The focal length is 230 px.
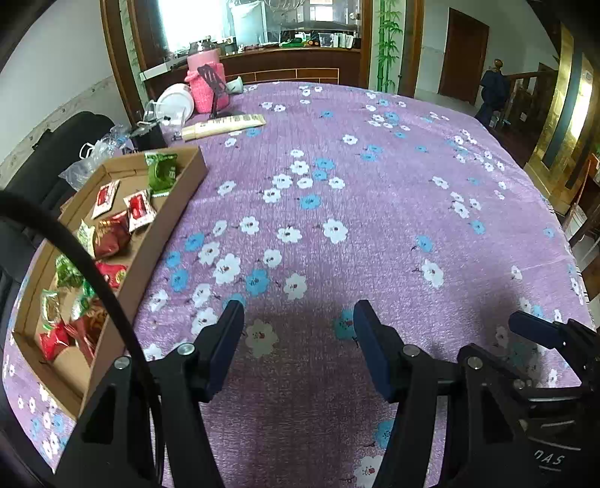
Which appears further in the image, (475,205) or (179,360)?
(475,205)

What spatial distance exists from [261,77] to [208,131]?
0.83m

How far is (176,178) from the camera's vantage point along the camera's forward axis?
25.8cm

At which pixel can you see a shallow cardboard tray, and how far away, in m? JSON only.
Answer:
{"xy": [164, 222], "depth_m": 0.187}

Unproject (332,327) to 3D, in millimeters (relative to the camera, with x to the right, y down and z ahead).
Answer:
(24, 56, 152)

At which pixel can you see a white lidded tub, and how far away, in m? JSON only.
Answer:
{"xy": [174, 101], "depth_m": 0.345}

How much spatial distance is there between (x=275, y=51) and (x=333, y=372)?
117.7cm

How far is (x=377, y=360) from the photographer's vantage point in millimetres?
77

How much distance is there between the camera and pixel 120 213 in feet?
0.61

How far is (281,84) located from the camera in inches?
18.48

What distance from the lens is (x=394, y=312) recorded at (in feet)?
0.51

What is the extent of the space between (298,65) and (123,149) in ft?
3.02

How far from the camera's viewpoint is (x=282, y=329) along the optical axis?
152 millimetres

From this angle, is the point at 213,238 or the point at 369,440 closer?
the point at 369,440

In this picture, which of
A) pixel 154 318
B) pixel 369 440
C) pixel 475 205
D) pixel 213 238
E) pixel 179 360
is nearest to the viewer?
pixel 179 360

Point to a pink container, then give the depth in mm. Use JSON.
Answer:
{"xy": [200, 97], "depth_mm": 378}

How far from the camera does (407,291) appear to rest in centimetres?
16.5

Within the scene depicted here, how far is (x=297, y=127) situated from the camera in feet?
1.09

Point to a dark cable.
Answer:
[93,275]

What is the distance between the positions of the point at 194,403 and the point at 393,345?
0.07 meters

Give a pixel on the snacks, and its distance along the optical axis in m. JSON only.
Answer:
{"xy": [112, 233], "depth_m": 0.171}

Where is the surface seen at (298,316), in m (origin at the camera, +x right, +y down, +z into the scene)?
(0.001, 0.049, 0.158)

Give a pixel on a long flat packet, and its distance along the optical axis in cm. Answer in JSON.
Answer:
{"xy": [224, 125], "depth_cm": 32.7}
